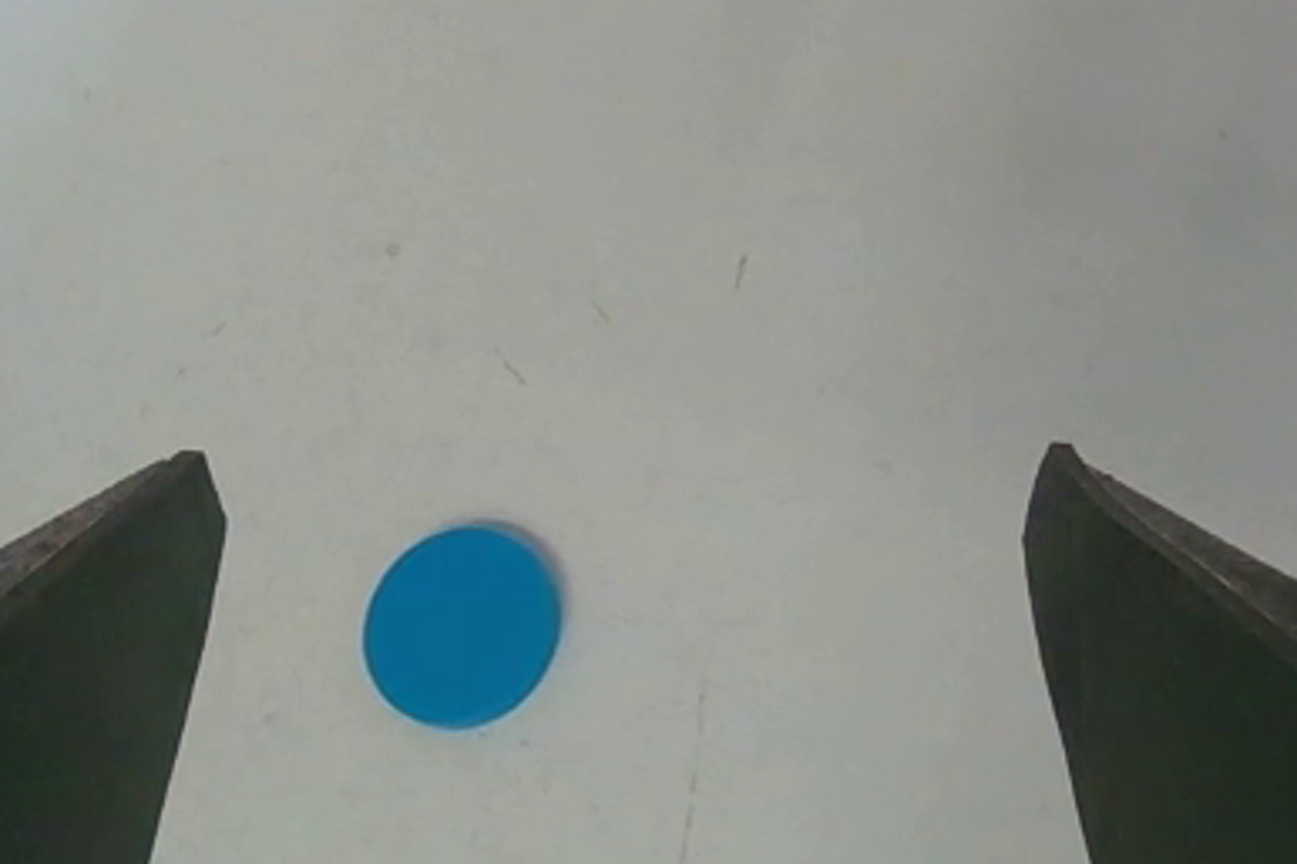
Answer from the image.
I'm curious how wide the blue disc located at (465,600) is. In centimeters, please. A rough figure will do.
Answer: 5 cm.
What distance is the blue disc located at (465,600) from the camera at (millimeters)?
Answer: 361 mm.
